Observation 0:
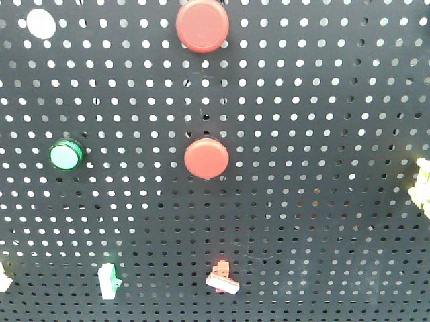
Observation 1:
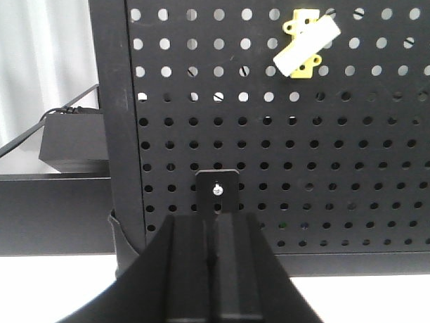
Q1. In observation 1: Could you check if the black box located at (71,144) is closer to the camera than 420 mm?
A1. Yes.

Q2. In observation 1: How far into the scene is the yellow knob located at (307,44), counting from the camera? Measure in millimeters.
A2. About 187 mm.

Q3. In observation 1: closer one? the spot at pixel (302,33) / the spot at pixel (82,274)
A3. The spot at pixel (302,33).

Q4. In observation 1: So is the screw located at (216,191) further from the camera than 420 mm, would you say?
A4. No.

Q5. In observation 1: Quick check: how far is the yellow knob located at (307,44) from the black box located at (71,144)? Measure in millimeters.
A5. About 194 mm.

